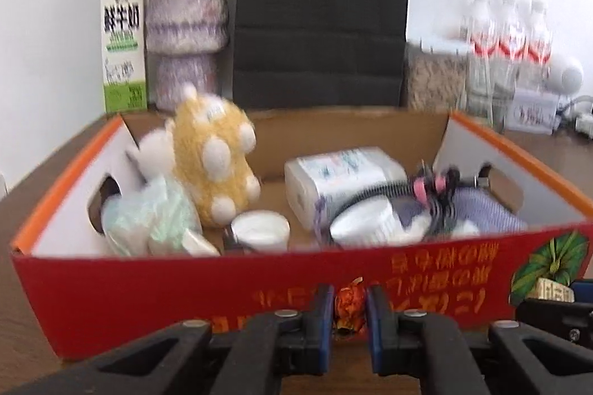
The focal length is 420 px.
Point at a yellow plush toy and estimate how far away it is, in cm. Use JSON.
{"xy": [212, 133], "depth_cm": 26.4}
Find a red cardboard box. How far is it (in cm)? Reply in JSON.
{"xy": [93, 301], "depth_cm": 16.4}
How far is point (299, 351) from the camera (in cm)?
9.1
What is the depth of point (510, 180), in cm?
32.7
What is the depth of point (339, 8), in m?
0.578
